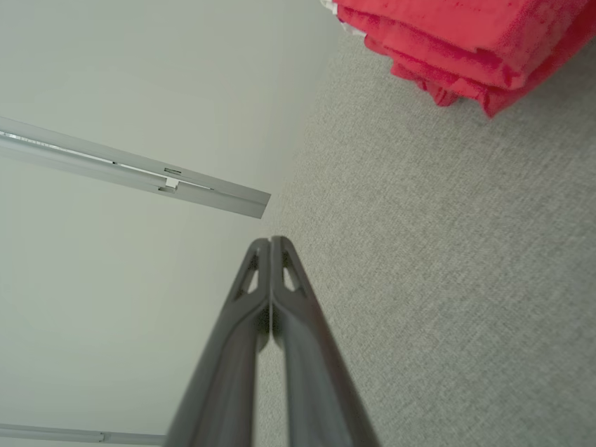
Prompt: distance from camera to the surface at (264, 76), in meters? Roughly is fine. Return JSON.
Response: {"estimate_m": 0.66}

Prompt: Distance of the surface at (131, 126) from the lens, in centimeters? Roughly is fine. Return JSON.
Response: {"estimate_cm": 65}

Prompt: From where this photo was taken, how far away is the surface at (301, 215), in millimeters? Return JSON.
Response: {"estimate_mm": 324}

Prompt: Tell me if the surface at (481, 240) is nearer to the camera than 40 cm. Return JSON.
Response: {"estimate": true}

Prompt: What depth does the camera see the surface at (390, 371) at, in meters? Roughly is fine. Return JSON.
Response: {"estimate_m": 0.19}

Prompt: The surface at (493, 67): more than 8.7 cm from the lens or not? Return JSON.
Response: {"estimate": true}

